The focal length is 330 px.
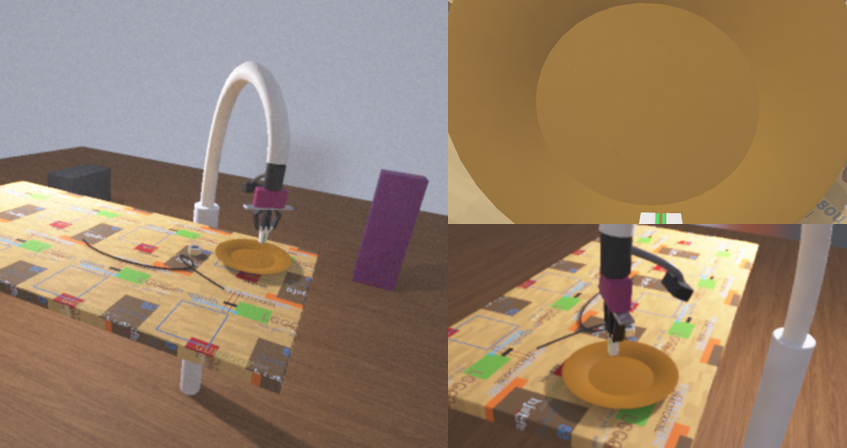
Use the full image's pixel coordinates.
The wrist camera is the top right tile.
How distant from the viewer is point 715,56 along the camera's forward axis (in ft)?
0.533

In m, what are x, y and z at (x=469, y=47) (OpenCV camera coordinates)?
(-0.085, -0.031, 0.159)

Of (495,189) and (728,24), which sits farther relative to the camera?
(495,189)

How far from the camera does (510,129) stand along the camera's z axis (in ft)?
0.596

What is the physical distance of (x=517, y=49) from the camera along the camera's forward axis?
162 millimetres

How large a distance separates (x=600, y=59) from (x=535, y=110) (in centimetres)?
4.8

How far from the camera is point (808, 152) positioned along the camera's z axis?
172 mm

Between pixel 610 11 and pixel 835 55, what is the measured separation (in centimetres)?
10.5

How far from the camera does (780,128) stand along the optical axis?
172 millimetres

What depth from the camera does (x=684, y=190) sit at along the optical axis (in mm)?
198

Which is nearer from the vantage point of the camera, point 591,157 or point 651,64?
point 651,64

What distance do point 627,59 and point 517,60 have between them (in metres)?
0.055

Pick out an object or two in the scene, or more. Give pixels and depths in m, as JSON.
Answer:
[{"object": "plate", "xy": [651, 103], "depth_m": 0.175}]

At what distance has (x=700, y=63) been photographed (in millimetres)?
164

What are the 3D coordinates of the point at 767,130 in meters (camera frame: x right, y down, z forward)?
(0.064, 0.010, 0.176)

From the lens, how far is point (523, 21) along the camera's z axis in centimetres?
15.5

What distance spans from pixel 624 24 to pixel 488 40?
65 millimetres
